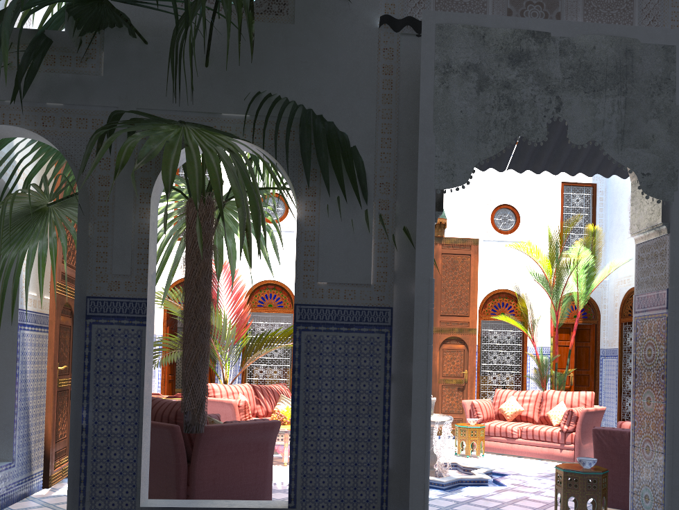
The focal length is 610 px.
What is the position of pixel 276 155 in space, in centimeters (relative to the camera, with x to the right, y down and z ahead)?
(-29, -45, 289)

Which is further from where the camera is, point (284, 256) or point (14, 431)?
point (284, 256)

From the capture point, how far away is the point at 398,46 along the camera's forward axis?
10.3 feet

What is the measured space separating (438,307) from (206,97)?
16.7ft

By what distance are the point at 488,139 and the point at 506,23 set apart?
1.73 feet

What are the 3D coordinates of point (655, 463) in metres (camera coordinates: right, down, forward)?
(1.46, 0.95, 2.67)

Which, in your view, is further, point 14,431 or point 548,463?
point 548,463

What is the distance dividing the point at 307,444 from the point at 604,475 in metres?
1.90

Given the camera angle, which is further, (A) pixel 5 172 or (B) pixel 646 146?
(A) pixel 5 172

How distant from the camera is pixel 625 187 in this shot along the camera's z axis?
25.1 feet

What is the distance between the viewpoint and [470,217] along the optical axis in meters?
7.86

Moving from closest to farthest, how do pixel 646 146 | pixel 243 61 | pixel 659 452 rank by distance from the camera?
pixel 659 452
pixel 646 146
pixel 243 61

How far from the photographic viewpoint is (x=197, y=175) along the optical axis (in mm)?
2423

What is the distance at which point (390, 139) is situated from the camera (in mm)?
3060

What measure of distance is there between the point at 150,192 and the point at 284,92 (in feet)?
2.59

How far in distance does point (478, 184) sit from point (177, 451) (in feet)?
18.8

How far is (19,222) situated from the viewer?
330 cm

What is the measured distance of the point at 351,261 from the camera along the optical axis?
2.94 meters

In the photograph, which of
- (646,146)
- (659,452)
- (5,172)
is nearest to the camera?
(659,452)

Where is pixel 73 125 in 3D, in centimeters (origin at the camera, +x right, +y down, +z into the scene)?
(-123, -59, 296)

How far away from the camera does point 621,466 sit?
3.73 meters

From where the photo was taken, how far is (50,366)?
12.8 ft

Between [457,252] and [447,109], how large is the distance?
5043 millimetres
